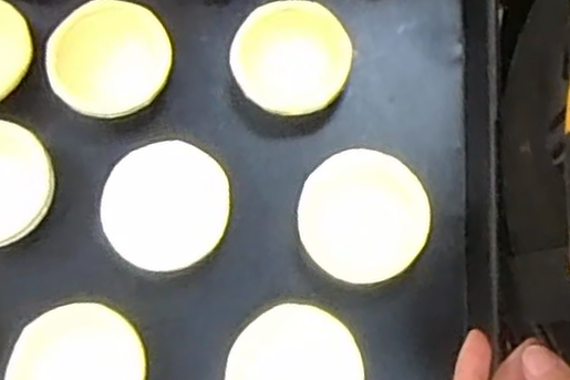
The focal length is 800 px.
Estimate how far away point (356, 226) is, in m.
0.445
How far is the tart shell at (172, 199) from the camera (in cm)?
45.9
